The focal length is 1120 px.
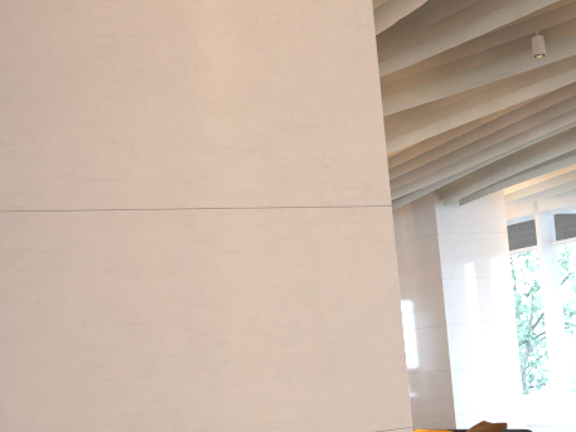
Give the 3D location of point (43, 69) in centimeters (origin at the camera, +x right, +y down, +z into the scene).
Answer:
(-59, -35, 273)

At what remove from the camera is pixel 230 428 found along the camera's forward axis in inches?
111

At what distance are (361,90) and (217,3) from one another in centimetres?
48

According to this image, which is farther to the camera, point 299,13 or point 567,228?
point 567,228

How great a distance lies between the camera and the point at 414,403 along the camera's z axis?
16.0 meters

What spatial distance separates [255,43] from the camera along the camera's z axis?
10.0 ft

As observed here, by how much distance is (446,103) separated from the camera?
10.3m

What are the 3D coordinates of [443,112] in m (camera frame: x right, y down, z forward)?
(1.39, -0.91, 10.44)

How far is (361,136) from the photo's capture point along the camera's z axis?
3.19 meters

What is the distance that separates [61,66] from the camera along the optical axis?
9.04 ft

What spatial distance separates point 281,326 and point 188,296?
28 cm

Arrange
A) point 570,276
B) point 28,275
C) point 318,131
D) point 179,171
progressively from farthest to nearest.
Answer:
point 570,276
point 318,131
point 179,171
point 28,275

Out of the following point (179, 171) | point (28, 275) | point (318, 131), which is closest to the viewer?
point (28, 275)

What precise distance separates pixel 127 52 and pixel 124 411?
90cm

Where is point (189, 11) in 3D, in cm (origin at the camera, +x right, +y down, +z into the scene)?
(-26, -52, 297)

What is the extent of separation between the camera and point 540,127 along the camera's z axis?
1130 cm

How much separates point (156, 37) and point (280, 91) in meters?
0.37

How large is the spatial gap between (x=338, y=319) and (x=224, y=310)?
1.14 ft

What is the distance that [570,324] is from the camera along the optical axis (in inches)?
674

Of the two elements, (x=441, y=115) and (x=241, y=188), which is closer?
(x=241, y=188)

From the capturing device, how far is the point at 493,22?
7478 mm

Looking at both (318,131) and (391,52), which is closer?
(318,131)

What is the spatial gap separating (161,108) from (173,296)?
478 mm
